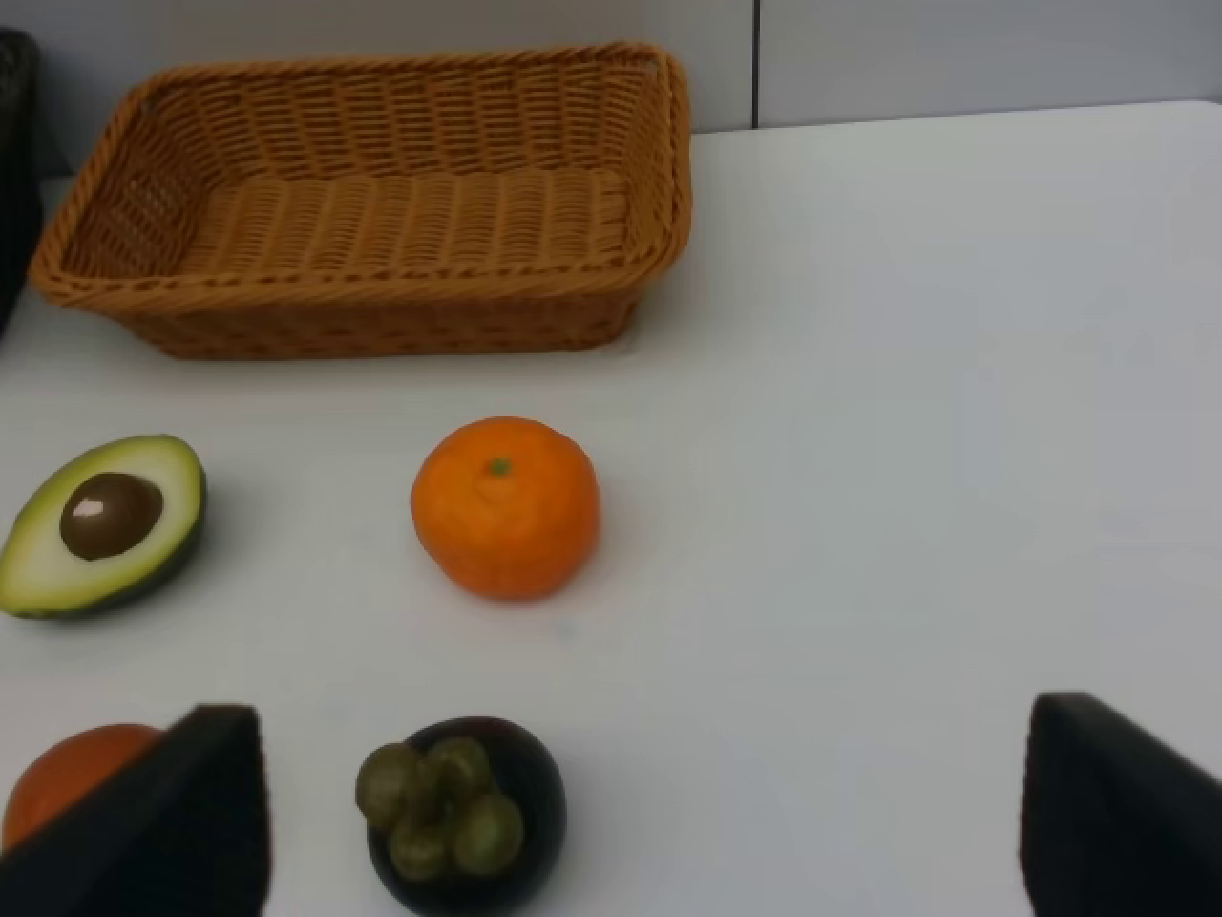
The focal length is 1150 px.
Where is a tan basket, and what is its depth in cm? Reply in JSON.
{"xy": [373, 213], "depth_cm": 65.4}
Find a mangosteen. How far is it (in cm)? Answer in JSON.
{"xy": [463, 812], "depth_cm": 34.5}
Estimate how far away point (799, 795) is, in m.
0.393
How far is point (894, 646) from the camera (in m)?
0.429
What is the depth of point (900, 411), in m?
0.510
